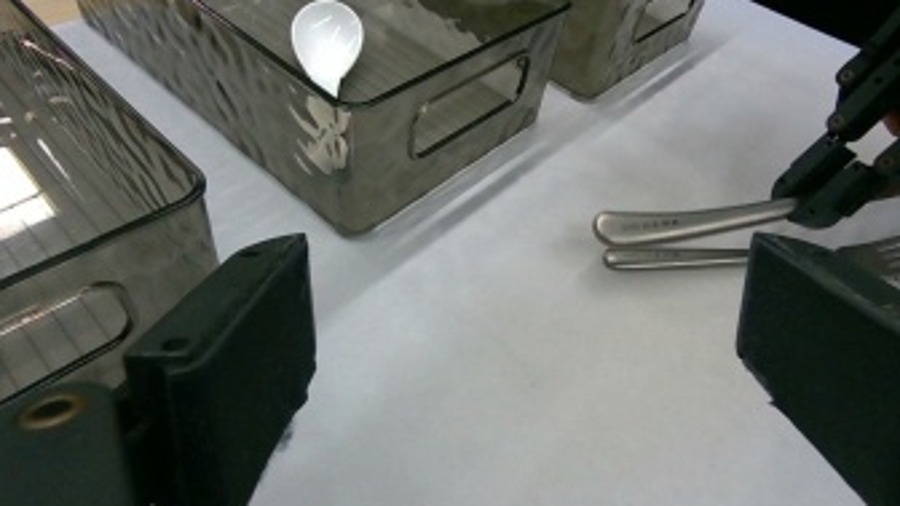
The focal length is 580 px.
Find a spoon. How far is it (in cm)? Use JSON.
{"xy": [325, 30], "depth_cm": 35.2}
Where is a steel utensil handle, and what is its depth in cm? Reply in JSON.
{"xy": [622, 228], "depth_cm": 28.3}
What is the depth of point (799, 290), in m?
0.08
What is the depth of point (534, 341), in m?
0.25
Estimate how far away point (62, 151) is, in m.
0.28
